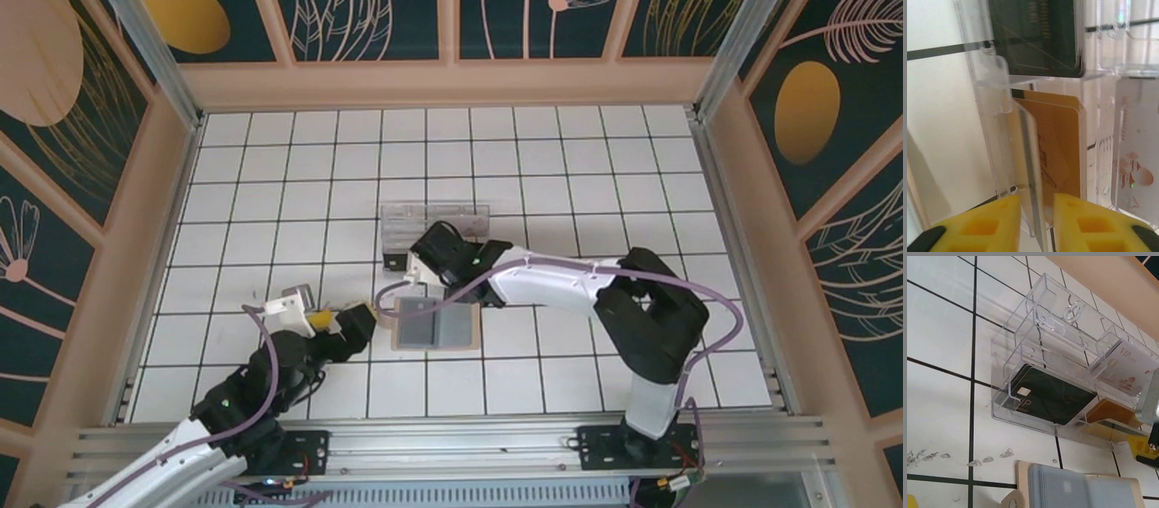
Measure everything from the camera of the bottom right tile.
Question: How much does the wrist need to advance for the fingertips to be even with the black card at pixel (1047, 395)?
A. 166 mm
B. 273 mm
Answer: A. 166 mm

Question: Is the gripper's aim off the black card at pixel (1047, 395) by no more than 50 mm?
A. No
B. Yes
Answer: B. Yes

